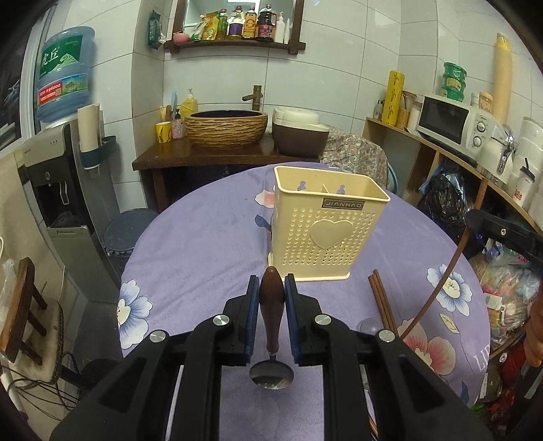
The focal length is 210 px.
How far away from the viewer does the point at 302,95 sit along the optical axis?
3.389 feet

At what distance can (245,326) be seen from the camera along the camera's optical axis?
0.08 metres

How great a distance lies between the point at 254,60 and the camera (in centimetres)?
86.5

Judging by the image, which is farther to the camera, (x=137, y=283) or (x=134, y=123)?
(x=134, y=123)

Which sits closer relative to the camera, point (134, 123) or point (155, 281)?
point (155, 281)

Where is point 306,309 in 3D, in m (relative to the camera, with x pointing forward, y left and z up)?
(0.086, -0.016, -0.036)

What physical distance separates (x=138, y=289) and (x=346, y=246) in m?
0.31

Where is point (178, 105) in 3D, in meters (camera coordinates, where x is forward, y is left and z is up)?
(0.947, 0.530, 0.695)

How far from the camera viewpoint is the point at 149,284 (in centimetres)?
26.7

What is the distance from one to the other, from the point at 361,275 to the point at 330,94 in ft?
3.79

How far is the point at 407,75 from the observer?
0.84 metres

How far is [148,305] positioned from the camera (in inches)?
9.35

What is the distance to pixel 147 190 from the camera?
2.806ft

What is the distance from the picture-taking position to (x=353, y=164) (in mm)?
815

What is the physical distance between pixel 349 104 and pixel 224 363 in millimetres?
1412

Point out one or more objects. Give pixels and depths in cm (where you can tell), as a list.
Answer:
- dark wooden handle (270, 305): 11.0 cm
- microwave shelf (427, 142): 70.8 cm
- round table (203, 251): 33.6 cm
- water dispenser (57, 189)
- woven basin (225, 127): 71.2 cm
- cream perforated utensil holder (327, 233): 25.0 cm

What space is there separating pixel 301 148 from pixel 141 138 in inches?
27.99
